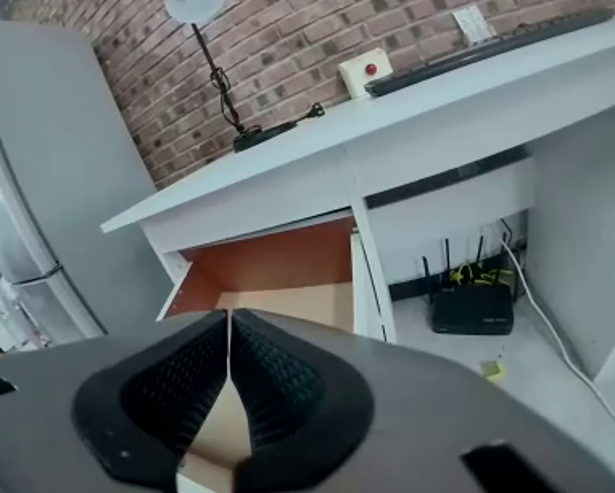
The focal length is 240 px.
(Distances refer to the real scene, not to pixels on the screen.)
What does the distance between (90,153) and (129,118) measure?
0.301m

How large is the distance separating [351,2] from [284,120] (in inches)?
16.09

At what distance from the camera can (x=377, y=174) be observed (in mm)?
245

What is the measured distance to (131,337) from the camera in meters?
0.073

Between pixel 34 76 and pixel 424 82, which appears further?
pixel 34 76

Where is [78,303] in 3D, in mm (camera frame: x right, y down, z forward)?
(-547, 179, 445)

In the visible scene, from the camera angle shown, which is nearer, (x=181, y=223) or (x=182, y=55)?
(x=181, y=223)

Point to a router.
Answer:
(474, 302)

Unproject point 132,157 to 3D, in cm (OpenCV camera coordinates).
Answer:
(-62.0, -30.6, 68.3)

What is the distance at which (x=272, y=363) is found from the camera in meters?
0.089

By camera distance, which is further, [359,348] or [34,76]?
[34,76]

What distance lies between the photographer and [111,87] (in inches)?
24.58

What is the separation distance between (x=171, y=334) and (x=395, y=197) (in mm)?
705

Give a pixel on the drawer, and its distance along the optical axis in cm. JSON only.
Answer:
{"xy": [277, 277], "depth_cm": 38.5}

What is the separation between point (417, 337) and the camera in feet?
2.595

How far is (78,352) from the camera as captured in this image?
56mm

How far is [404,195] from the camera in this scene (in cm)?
69.3

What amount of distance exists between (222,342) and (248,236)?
0.761 ft

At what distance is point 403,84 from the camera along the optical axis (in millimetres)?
263
